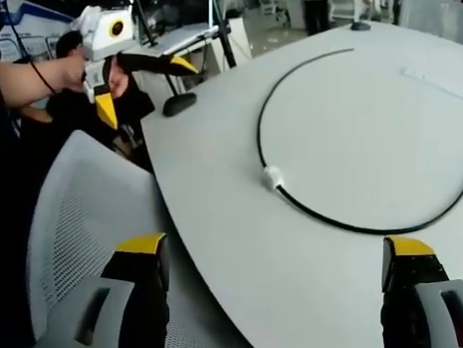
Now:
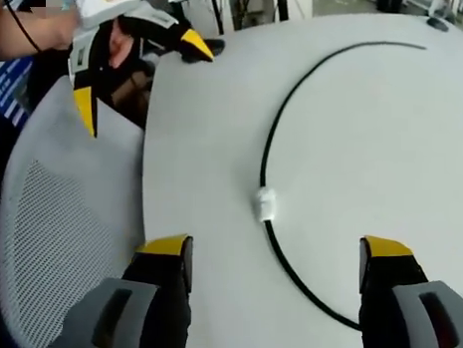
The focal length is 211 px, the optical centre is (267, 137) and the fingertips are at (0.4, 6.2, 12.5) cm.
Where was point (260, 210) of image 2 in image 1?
[271, 183]
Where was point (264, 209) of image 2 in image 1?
[273, 179]
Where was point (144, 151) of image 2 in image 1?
[158, 183]
